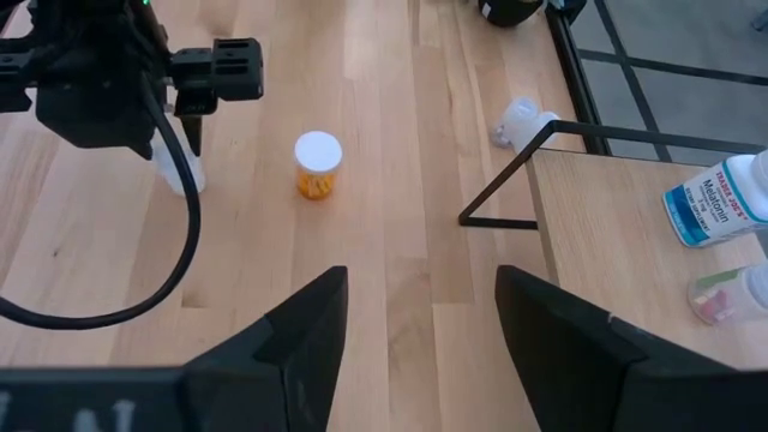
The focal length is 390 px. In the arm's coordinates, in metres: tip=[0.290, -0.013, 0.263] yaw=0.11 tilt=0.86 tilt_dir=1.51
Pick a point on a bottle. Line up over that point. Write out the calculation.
Bottle: at (715, 204)
Where the gripper would land: (334, 372)
Error right in the image ~ 0.252 m
Error up in the image ~ 0.101 m
Image right, in the arm's axes = (cos(yaw), sin(yaw)) = (cos(0.11), sin(0.11)) = (0.994, 0.110)
Image up, in the arm's axes = (-sin(yaw), cos(yaw)) = (-0.110, 0.994)
Move = error right * image right + error up * image up = 0.252 * (0.994, 0.110) + 0.101 * (-0.110, 0.994) = (0.239, 0.128) m
Target = tip + move = (0.290, -0.013) + (0.239, 0.128) = (0.529, 0.115) m
Length of the move = sqrt(0.239**2 + 0.128**2) = 0.271 m
Lined up before the move (within 0.02 m)? 0.271 >= 0.02, so no
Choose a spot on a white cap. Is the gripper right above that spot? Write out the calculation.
White cap: at (318, 154)
Where the gripper would land: (334, 372)
Error right in the image ~ -0.033 m
Error up in the image ~ 0.185 m
Image right, in the arm's axes = (cos(yaw), sin(yaw)) = (cos(0.11), sin(0.11)) = (0.994, 0.110)
Image up, in the arm's axes = (-sin(yaw), cos(yaw)) = (-0.110, 0.994)
Move = error right * image right + error up * image up = -0.033 * (0.994, 0.110) + 0.185 * (-0.110, 0.994) = (-0.053, 0.180) m
Target = tip + move = (0.290, -0.013) + (-0.053, 0.180) = (0.237, 0.167) m
Length of the move = sqrt((-0.053)**2 + 0.180**2) = 0.188 m
Lined up (within 0.02 m)? 0.188 >= 0.02, so no
